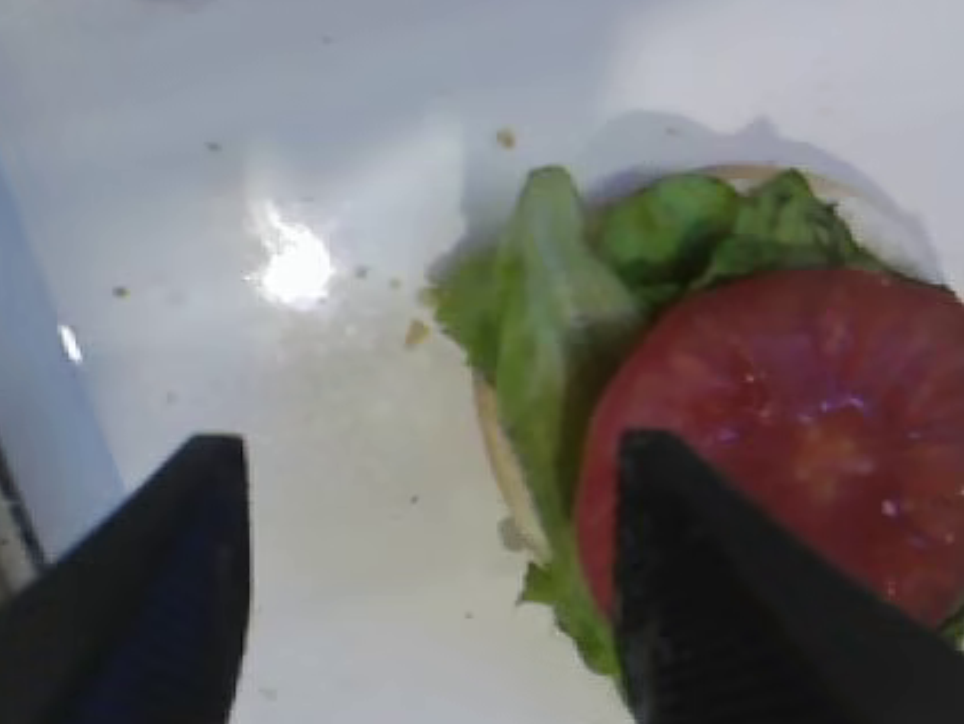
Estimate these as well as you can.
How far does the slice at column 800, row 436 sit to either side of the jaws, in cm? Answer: 5.6 right
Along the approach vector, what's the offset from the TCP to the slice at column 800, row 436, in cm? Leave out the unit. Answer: 4.7
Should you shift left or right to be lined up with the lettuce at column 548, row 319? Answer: right
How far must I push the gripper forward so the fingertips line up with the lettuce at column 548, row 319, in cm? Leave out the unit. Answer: 5.2
